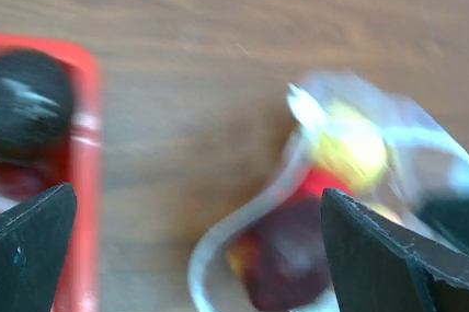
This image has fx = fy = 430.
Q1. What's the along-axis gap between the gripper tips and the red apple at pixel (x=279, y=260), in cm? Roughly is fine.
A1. Approx. 4cm.

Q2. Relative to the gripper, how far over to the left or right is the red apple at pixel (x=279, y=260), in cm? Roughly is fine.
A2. 5cm to the right.

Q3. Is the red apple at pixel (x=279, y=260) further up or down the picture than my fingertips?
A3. Down.

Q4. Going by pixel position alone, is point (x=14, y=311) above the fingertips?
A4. No.

